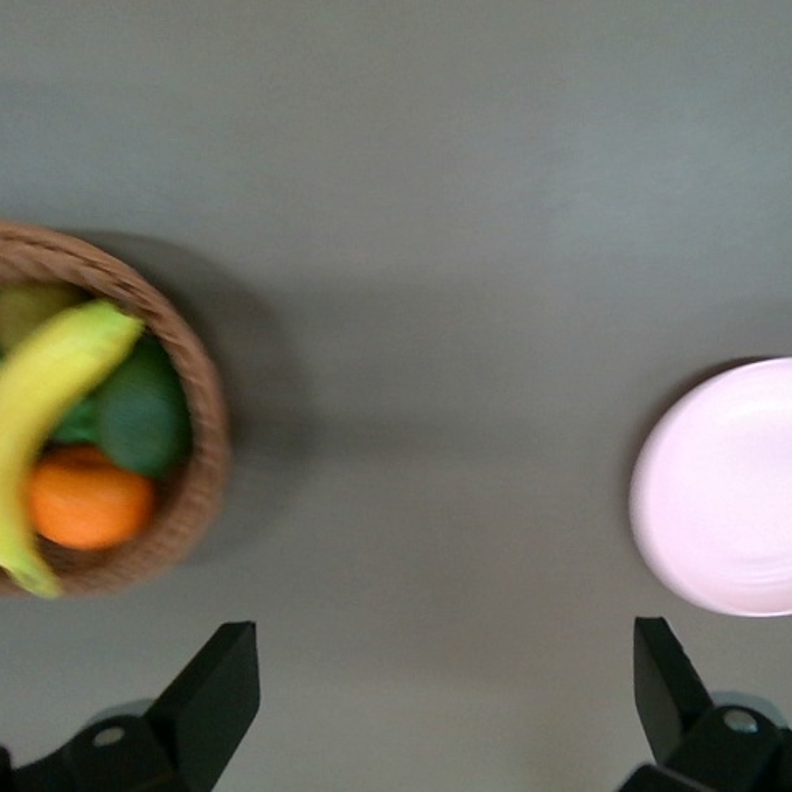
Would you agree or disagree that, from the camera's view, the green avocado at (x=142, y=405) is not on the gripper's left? Disagree.
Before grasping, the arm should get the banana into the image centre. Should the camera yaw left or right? Left.
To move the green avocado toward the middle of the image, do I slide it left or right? Right.
